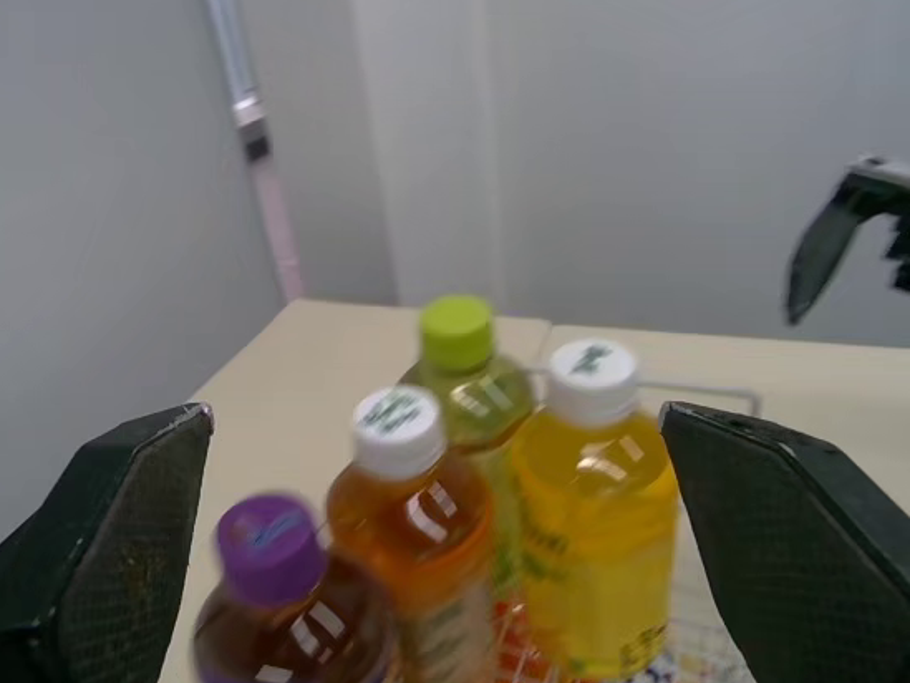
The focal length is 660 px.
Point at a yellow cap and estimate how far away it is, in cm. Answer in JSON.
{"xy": [455, 322], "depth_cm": 25.5}
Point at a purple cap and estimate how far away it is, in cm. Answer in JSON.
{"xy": [274, 559], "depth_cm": 17.7}
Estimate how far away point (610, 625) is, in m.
0.25
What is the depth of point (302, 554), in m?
0.18
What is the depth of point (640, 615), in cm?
25.0
